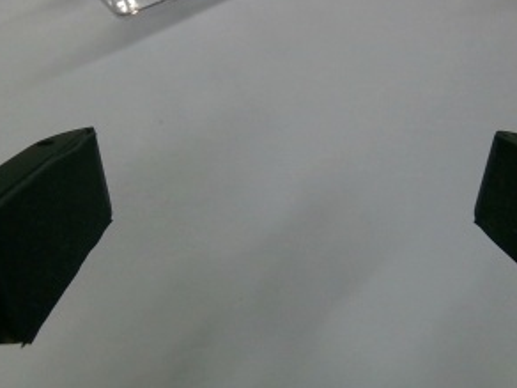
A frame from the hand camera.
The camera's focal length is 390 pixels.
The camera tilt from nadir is 30°.
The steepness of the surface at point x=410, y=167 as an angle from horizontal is 0°.
